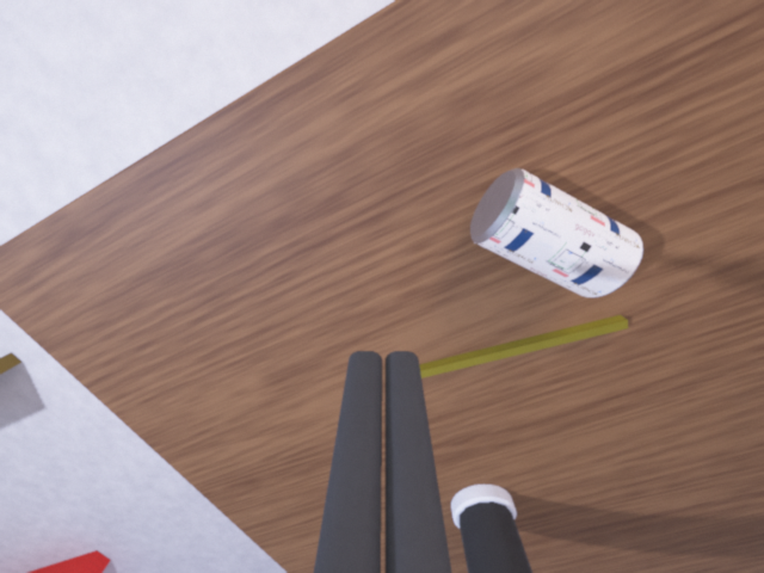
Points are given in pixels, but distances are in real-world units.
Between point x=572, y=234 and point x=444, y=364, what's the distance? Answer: 7 in
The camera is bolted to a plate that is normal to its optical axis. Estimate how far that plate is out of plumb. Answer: 66°
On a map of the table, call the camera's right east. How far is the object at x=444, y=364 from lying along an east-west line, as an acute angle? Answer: 18°
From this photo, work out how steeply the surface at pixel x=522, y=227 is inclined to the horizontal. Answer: 7°
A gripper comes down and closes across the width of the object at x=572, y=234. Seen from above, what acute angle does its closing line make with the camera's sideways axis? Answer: 67°
